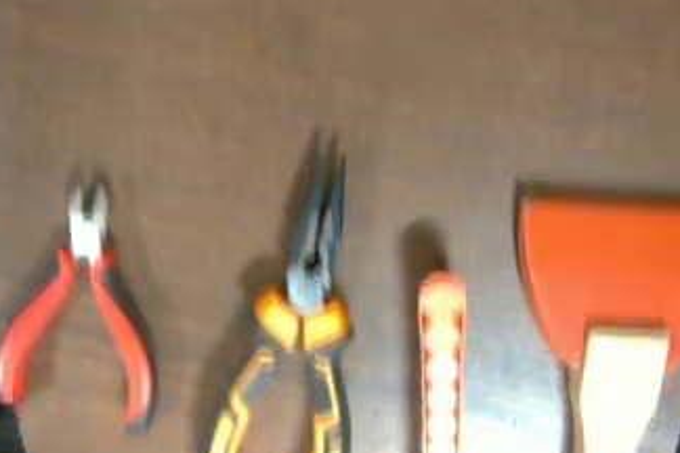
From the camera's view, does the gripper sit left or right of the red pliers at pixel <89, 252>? right
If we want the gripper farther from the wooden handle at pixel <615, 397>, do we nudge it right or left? left
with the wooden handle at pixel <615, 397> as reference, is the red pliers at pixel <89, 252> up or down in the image up
